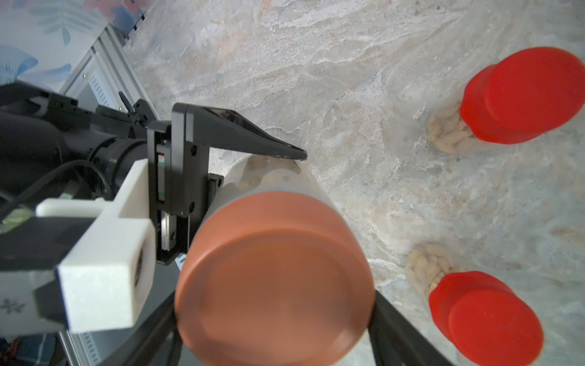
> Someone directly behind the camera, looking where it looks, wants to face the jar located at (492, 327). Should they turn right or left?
Right
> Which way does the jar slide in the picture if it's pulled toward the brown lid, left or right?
Left
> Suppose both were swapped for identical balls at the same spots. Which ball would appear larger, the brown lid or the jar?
The brown lid
